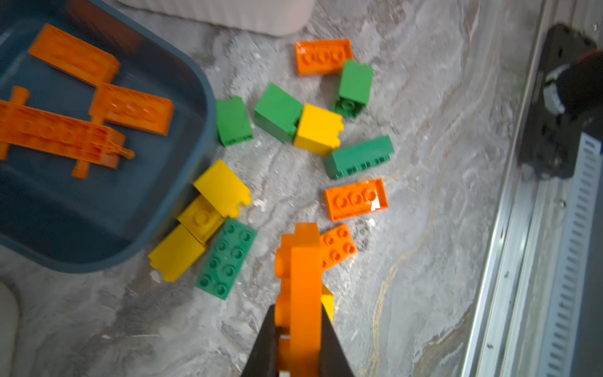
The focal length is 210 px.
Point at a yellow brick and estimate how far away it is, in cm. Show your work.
Position in the image: (321, 124)
Edge pixels: (298, 124), (338, 137)
Size in pixels = sqrt((338 - 298)^2 + (137 - 124)^2) = 42 px
True size ≈ 4.0 cm
Distance from the camera = focal length * true size / size in pixels = 210 * 4.0 / 42 = 20.0 cm
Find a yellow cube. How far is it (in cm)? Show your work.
Position in the image: (218, 185)
Edge pixels: (210, 203), (238, 178)
Size in pixels = sqrt((238 - 210)^2 + (203 - 178)^2) = 38 px
True size ≈ 3.2 cm
Distance from the camera = focal length * true size / size in pixels = 210 * 3.2 / 38 = 17.7 cm
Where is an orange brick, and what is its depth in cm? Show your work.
Position in the image: (321, 57)
Edge pixels: (296, 59), (352, 55)
Size in pixels = sqrt((352 - 296)^2 + (59 - 55)^2) = 56 px
True size ≈ 6.5 cm
Distance from the camera = focal length * true size / size in pixels = 210 * 6.5 / 56 = 24.4 cm
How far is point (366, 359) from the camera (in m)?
0.220
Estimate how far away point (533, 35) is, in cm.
29.2
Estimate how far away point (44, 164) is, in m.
0.195
